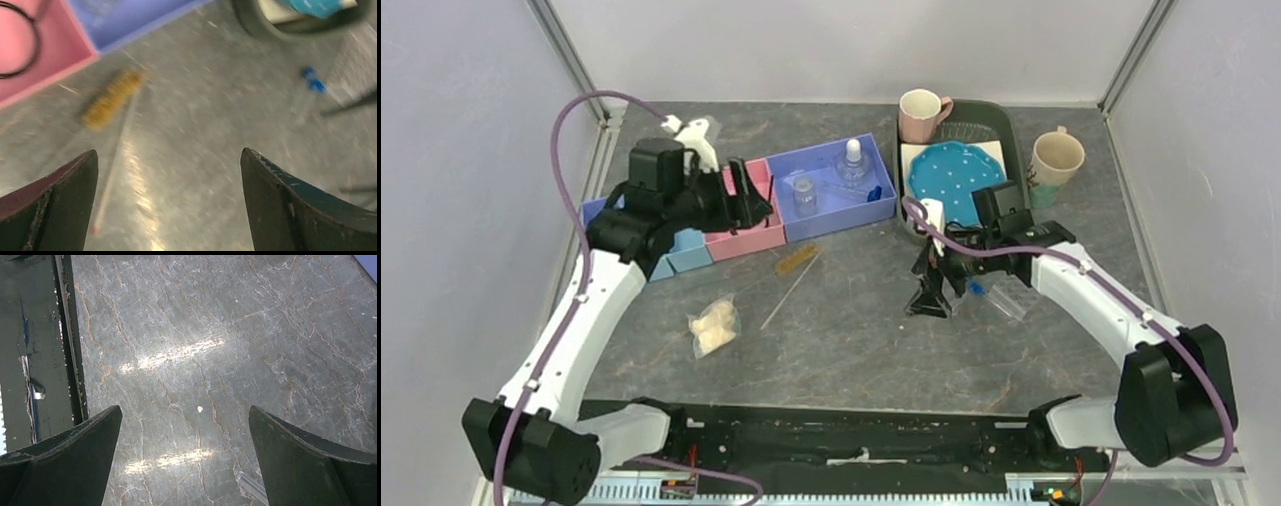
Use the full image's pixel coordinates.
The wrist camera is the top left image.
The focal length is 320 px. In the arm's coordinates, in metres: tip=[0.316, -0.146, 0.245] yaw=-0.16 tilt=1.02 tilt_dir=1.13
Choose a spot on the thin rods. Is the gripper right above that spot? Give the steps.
Thin rods: pixel (117, 159)
Going straight down, the gripper lands at: (88, 146)
Error right in the picture ≈ 0.036 m
Error up in the picture ≈ -0.016 m
Picture right, in the arm's axes = (cos(yaw), sin(yaw)) = (cos(-0.16), sin(-0.16)) = (0.987, -0.159)
Picture up, in the arm's axes = (-sin(yaw), cos(yaw)) = (0.159, 0.987)
Move = error right × picture right + error up × picture up = 0.036 × (0.987, -0.159) + (-0.016) × (0.159, 0.987) = (0.033, -0.022) m
New position = tip + move = (0.316, -0.146) + (0.033, -0.022) = (0.349, -0.168) m
Length of the move = √(0.033² + (-0.022)²) = 0.040 m
Lined up (within 0.02 m)? 0.040 ≥ 0.02, so no
